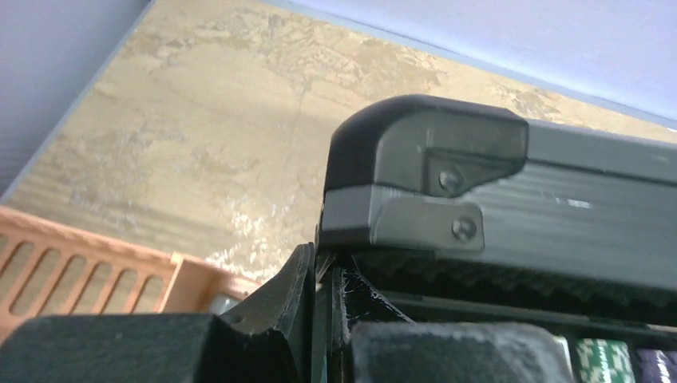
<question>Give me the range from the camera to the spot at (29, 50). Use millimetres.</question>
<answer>About 341 mm.</answer>
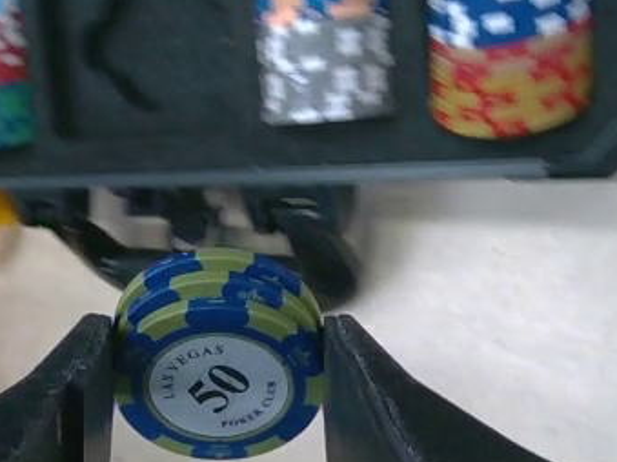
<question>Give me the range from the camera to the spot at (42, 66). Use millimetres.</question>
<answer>About 297 mm.</answer>
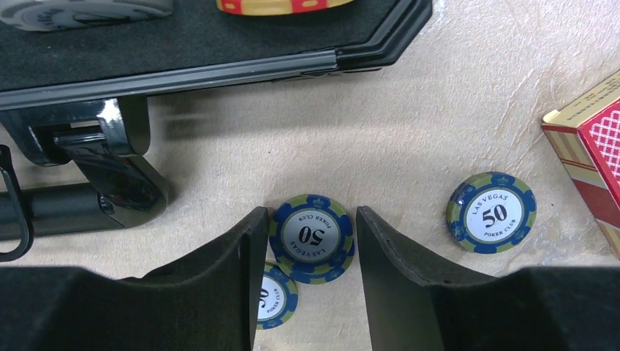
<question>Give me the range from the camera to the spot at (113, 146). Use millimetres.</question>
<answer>About 97 mm.</answer>
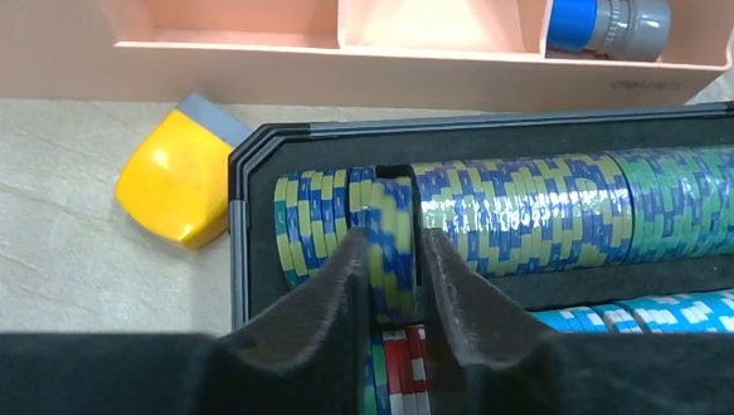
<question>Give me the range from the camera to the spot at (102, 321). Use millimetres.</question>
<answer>About 210 mm.</answer>
